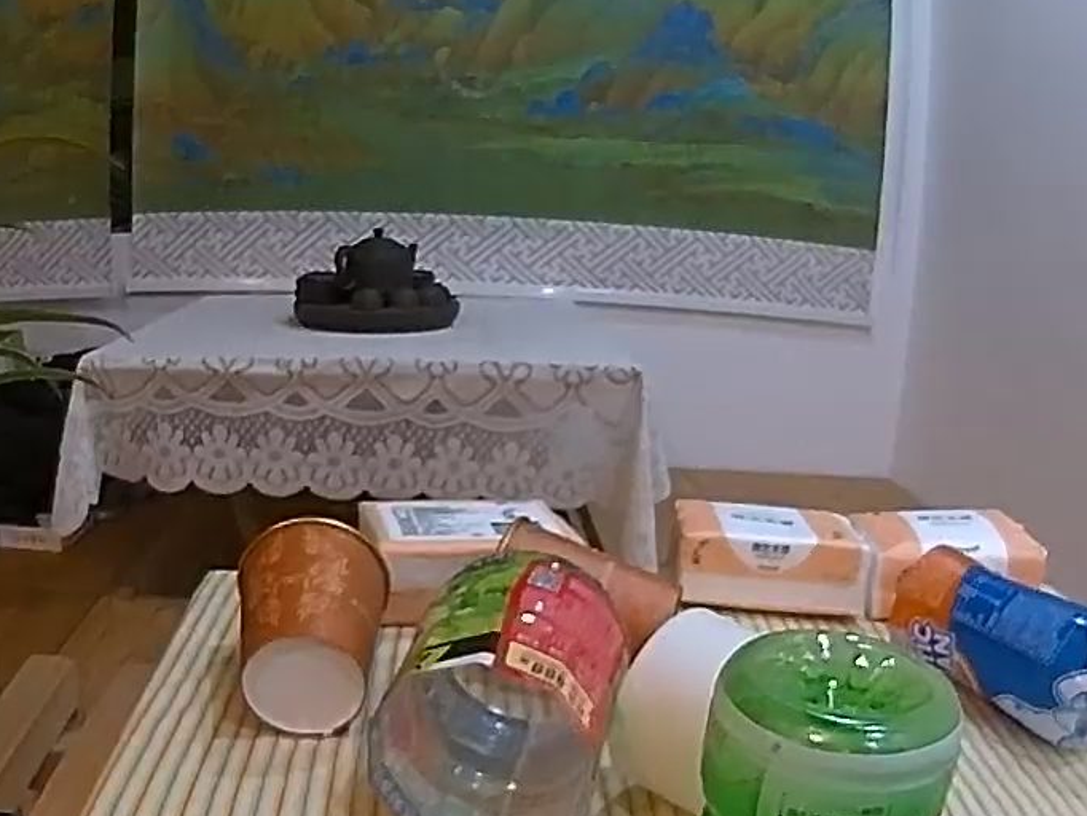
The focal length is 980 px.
Operator: After rotating the frame by 180°, which direction from the orange paper cup, right or left, would you look to find the blue-labelled bottle at (1027, 643)?
Robot: left
Operator: To approach the orange paper cup from the side away from the blue-labelled bottle at (1027, 643), do I come in from the left or right, in the camera view?
Robot: left
